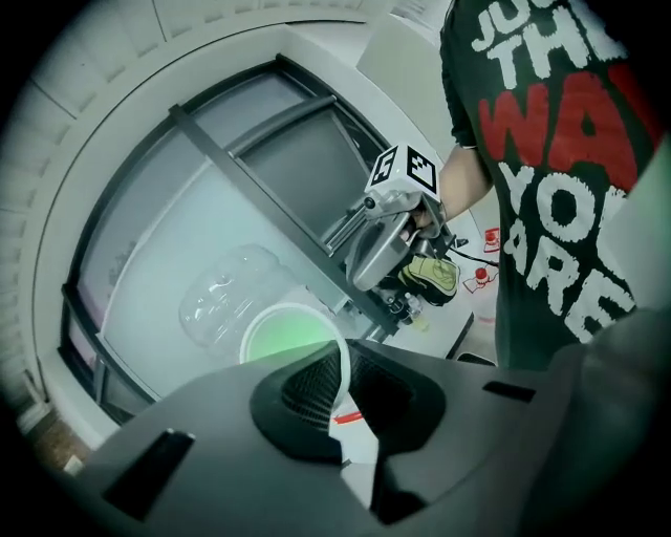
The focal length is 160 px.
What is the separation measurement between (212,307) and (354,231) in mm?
787

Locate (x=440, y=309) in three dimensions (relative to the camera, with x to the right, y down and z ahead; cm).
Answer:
(65.1, 27.4, 87.5)

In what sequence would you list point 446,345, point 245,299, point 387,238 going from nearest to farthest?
point 387,238 < point 245,299 < point 446,345

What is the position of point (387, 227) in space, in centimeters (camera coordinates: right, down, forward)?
(5.8, -4.5, 17.5)

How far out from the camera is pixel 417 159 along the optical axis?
16.0cm

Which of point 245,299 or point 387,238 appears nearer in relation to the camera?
point 387,238

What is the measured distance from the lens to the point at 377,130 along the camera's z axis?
869mm

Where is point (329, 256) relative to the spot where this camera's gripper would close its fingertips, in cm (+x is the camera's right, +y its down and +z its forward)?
(-4.8, -10.7, 72.9)

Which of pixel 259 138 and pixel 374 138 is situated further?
pixel 374 138

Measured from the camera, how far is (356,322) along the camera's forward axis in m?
1.063

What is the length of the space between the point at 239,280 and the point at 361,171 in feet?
3.772

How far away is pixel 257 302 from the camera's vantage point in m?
0.244

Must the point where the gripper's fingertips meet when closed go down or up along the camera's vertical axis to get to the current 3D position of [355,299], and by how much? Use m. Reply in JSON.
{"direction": "down", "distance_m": 0.137}

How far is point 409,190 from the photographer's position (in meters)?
0.162

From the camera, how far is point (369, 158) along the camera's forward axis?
1.046 m

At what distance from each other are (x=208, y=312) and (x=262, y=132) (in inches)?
36.94

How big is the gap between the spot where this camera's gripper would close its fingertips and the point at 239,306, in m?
0.200

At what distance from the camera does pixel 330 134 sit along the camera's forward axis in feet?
3.019

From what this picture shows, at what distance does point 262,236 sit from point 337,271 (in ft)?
1.445

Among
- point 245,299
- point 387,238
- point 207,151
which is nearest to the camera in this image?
point 387,238

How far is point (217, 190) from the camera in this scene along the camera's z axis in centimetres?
69.3

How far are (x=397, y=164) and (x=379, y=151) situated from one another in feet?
3.495

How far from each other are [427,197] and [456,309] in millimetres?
1091

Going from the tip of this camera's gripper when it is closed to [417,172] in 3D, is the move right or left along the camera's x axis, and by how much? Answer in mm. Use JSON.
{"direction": "right", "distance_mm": 85}

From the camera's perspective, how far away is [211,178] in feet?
2.212

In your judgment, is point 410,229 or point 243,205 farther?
point 243,205

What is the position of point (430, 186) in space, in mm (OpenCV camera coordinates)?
(110, -95, 159)
